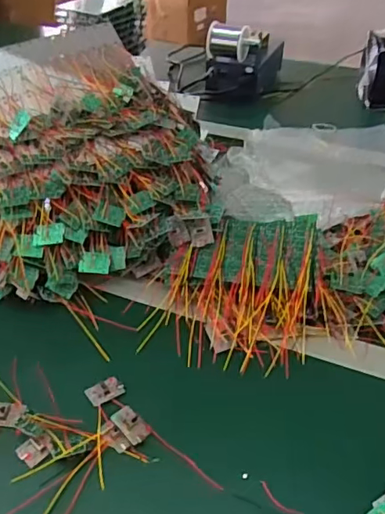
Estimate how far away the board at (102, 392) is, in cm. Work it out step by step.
Edges: (88, 400), (121, 383)
Actual span ≈ 3.9 cm
Span in the image = √((121 − 88)² + (400 − 383)²) = 37 px
Focal length ≈ 520 px
Distance = focal length × actual span ÷ span in the image = 520 × 3.9 ÷ 37 = 54.8 cm
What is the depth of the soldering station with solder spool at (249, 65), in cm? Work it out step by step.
Edges: (206, 56), (283, 56)
Actual span ≈ 15.9 cm
Span in the image = 283 − 206 = 77 px
Distance = focal length × actual span ÷ span in the image = 520 × 15.9 ÷ 77 = 107.4 cm
